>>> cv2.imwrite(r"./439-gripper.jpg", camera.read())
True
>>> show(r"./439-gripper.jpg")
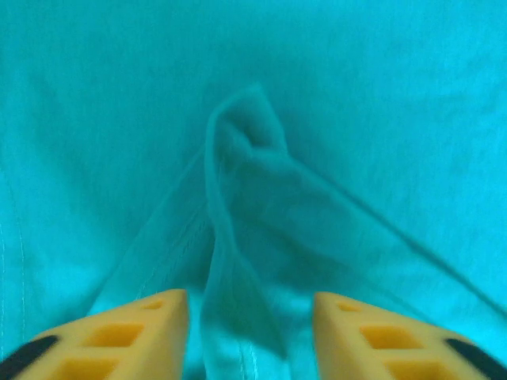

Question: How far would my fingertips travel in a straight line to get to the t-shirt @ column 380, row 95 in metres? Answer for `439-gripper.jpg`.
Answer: 0.080 m

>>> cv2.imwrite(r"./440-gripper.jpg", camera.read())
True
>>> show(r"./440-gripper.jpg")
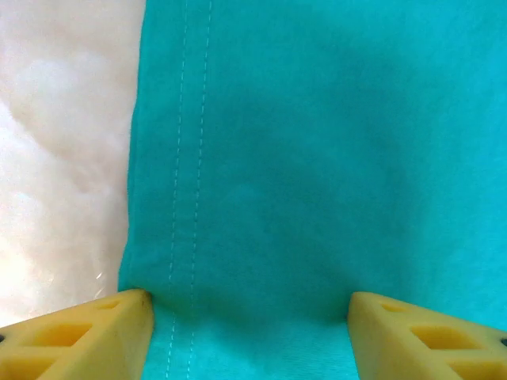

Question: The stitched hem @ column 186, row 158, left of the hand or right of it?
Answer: left

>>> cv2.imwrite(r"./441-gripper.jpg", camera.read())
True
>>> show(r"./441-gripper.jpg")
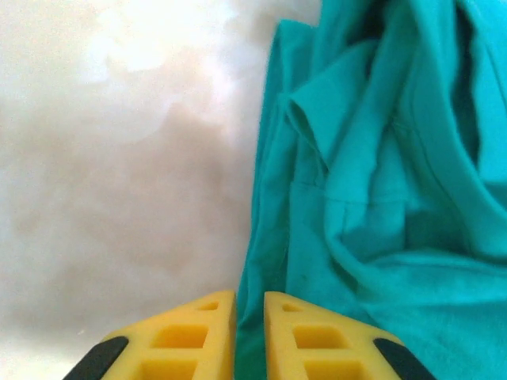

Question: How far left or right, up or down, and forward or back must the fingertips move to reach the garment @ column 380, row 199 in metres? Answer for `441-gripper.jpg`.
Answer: 0.043 m to the right, 0.024 m up, 0.024 m forward

